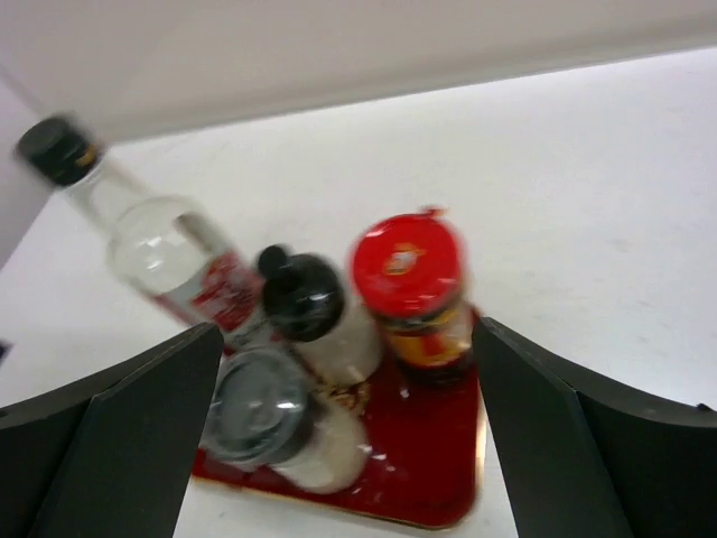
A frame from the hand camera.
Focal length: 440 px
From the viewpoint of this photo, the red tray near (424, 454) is 31.5 centimeters away.
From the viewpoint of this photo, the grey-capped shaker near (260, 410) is 23.0 centimeters away.
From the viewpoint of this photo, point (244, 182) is 54.9 centimeters away.
